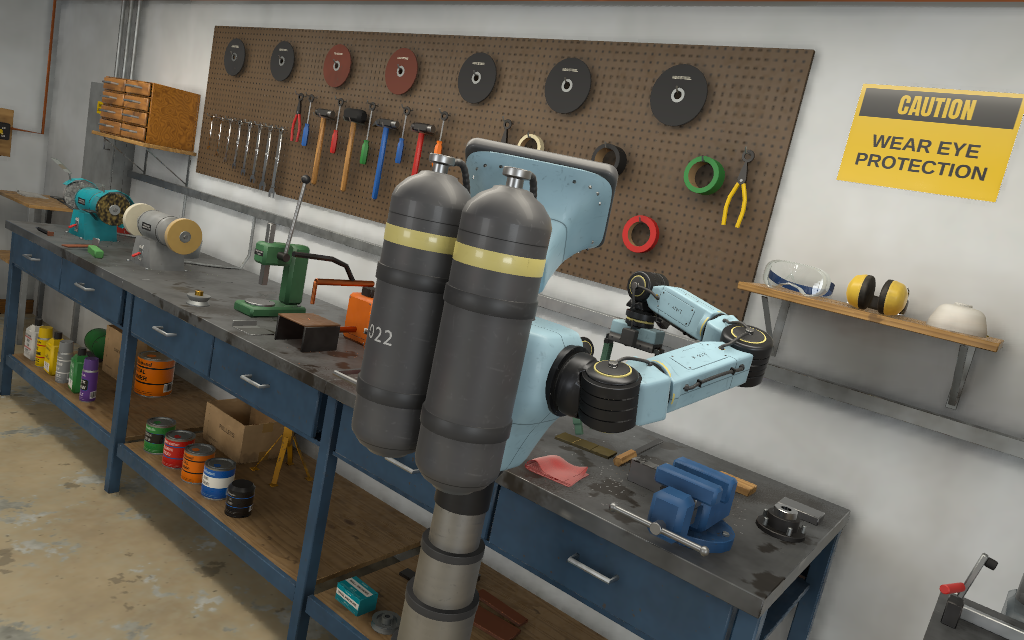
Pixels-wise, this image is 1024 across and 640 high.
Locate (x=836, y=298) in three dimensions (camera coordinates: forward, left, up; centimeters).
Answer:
(186.4, -85.5, 5.7)

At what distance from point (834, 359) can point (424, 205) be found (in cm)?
127.9

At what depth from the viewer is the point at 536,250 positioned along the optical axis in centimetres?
104.6

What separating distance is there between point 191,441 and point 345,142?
1.369m

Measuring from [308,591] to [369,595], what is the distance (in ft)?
0.632

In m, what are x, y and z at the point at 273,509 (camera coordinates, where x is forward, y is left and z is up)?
(2.608, 0.879, -0.699)

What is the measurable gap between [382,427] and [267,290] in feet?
6.978

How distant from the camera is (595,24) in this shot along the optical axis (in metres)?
2.293

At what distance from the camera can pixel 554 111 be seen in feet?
7.783

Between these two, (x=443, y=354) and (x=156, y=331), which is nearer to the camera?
(x=443, y=354)

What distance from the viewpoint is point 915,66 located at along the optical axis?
175.0cm

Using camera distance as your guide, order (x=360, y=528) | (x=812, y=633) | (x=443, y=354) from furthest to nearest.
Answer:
(x=360, y=528), (x=812, y=633), (x=443, y=354)

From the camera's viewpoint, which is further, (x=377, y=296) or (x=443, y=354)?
(x=377, y=296)

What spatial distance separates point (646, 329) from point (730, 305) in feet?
1.929

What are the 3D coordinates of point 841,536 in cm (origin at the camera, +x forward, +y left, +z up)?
(186.3, -86.8, -57.0)

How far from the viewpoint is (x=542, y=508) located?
1592 mm

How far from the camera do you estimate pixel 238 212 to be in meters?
3.526

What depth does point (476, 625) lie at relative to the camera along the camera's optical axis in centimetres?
215.7

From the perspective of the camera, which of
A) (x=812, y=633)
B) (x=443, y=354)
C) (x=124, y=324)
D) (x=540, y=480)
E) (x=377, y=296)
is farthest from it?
(x=124, y=324)

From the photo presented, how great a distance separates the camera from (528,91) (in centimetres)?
243.6

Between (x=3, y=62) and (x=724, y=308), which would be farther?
(x=3, y=62)

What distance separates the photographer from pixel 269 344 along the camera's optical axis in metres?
2.250

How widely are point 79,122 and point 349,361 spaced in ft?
11.783
